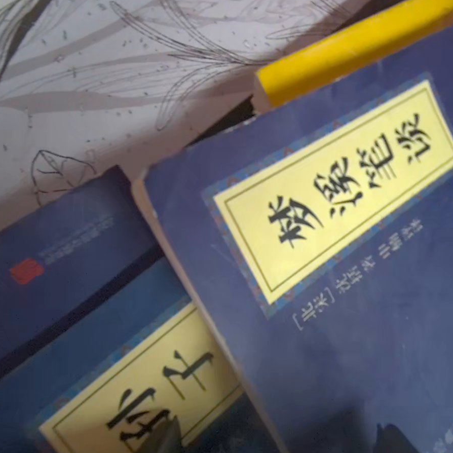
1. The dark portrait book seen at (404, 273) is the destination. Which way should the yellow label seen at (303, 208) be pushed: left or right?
right
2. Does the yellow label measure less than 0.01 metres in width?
No.
